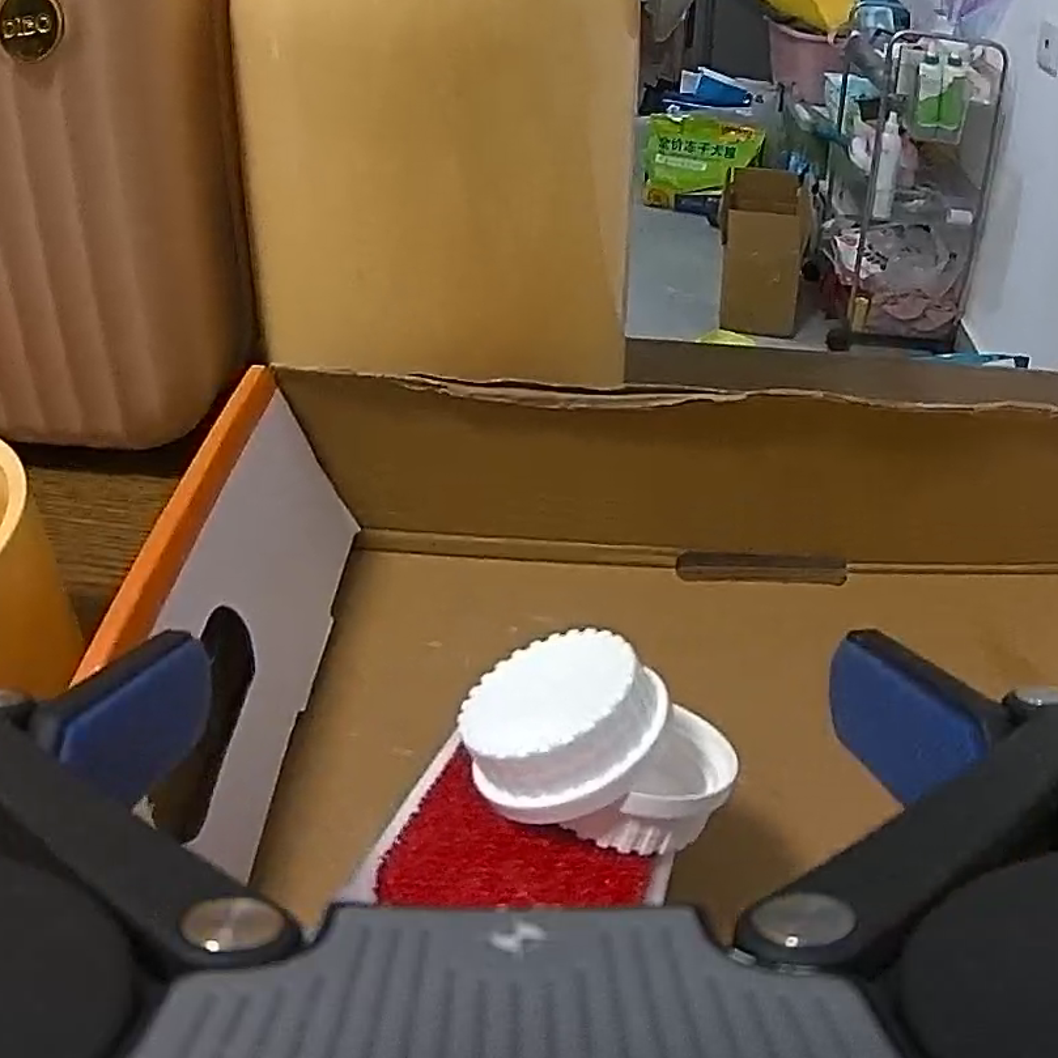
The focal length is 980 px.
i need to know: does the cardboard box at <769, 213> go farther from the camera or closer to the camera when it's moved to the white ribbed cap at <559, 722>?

Closer

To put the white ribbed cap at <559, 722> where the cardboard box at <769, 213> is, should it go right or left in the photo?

Right

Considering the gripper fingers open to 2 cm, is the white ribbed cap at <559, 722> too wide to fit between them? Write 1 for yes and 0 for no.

1

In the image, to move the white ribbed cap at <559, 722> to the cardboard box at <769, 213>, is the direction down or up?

Up

